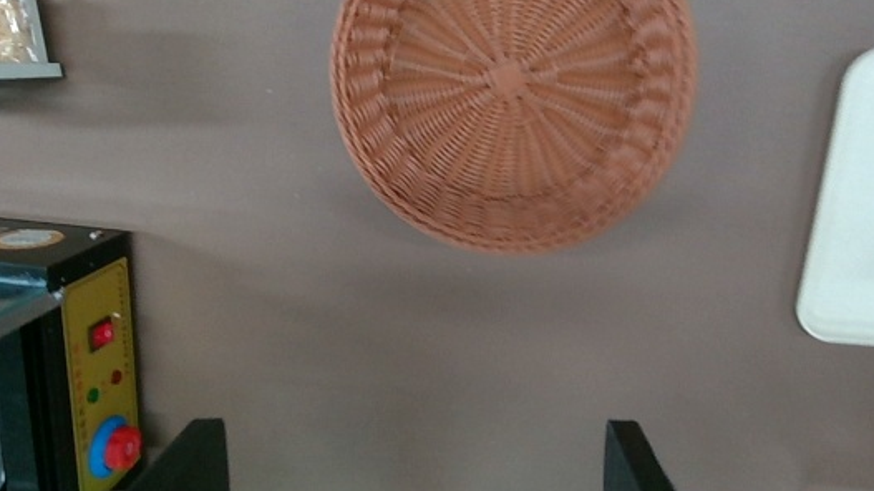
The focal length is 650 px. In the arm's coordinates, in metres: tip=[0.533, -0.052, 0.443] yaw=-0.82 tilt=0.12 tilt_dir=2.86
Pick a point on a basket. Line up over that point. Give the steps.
Basket: pixel (514, 48)
Where the gripper would land: (499, 174)
Gap right in the image ≈ 0.014 m
Gap up in the image ≈ 0.110 m
Image right, in the arm's axes = (cos(yaw), sin(yaw)) = (cos(-0.82), sin(-0.82)) = (0.682, -0.731)
Image up, in the arm's axes = (-sin(yaw), cos(yaw)) = (0.731, 0.682)
Move = gap right · image right + gap up · image up = 0.014 · (0.682, -0.731) + 0.110 · (0.731, 0.682) = (0.090, 0.065) m
Target = tip + move = (0.533, -0.052) + (0.090, 0.065) = (0.623, 0.013) m
Distance to move = √(0.090² + 0.065²) = 0.111 m
Already lined up (within 0.02 m)? 0.111 ≥ 0.02, so no
